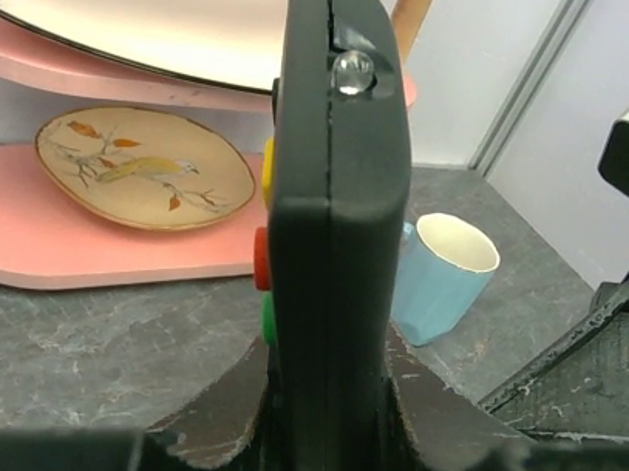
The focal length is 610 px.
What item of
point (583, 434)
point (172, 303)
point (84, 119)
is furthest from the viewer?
point (84, 119)

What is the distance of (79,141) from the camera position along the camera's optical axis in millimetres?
588

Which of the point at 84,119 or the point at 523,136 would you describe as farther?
the point at 523,136

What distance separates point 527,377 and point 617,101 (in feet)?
2.583

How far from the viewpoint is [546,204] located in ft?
2.950

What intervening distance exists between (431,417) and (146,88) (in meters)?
0.361

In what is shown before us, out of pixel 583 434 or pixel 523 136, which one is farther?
pixel 523 136

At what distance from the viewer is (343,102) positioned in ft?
0.205

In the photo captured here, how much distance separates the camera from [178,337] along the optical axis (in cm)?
49.4

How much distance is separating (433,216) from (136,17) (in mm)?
299

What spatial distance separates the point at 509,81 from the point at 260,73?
0.603 meters

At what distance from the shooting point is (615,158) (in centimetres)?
22.6

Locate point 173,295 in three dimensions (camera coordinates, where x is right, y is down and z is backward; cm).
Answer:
(-12.1, 5.2, -52.8)

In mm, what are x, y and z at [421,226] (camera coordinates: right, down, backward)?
(96, -8, -542)

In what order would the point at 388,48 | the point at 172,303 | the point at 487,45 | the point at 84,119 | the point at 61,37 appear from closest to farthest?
the point at 388,48, the point at 61,37, the point at 172,303, the point at 84,119, the point at 487,45

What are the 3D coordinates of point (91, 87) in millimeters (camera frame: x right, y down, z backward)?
(-137, -92, -382)

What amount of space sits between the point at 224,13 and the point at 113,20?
0.114 metres

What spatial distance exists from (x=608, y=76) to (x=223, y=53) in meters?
0.610

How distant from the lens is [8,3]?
362mm

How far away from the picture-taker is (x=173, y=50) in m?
0.415

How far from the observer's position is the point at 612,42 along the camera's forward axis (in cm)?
81.0

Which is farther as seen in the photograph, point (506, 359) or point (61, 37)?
point (506, 359)

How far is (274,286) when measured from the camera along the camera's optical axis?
6.1cm
